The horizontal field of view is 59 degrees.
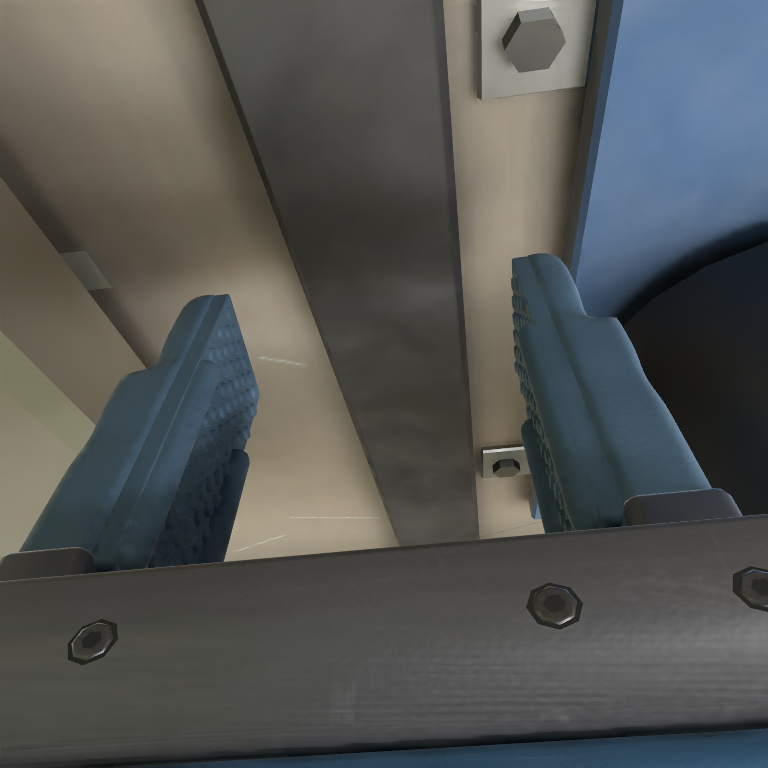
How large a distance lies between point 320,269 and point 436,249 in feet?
0.10

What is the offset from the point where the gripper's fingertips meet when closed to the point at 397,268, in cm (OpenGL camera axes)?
(0.5, 1.8, -2.6)

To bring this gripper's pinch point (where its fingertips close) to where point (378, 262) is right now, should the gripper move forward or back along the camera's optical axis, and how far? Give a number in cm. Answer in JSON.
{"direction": "forward", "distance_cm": 2.3}

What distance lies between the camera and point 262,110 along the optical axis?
0.14 meters

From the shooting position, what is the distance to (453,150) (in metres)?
0.16

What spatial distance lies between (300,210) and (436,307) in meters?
0.05

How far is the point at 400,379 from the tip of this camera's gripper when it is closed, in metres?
0.07

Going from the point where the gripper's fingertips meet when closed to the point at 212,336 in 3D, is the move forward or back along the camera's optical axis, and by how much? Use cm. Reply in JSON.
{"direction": "back", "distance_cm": 1.9}

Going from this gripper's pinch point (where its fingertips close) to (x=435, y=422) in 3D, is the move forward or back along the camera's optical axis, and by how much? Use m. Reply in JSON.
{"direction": "forward", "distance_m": 0.097}

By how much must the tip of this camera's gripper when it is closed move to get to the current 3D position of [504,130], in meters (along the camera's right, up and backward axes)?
(0.030, 0.047, -0.005)

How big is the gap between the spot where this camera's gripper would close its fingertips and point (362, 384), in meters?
0.07

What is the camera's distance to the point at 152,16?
0.434 feet

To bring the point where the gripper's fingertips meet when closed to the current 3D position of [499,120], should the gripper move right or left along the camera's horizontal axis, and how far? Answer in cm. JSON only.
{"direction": "right", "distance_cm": 2.8}

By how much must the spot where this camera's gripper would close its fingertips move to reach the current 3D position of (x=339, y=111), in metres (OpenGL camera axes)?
(-0.008, 0.044, 0.015)

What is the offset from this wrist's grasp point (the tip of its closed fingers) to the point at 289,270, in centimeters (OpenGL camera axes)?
(-2.6, 2.1, -4.2)

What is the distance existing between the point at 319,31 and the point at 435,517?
0.25 m

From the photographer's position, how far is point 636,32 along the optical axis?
12.7 centimetres

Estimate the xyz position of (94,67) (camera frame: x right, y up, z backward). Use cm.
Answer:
(-6.1, 6.6, -14.1)

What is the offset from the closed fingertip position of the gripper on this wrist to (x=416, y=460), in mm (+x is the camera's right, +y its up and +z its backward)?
(15, -44, -123)

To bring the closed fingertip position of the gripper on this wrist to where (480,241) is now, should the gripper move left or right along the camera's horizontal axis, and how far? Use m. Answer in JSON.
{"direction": "right", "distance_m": 0.029}
